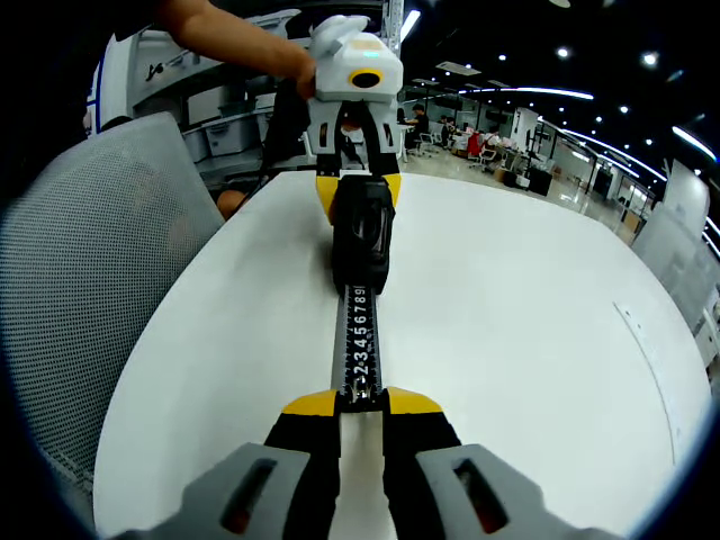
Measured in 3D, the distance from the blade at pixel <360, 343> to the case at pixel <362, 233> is 79 mm.
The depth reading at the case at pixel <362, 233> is 173 mm.
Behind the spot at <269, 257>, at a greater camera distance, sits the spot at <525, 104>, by 3309 mm.
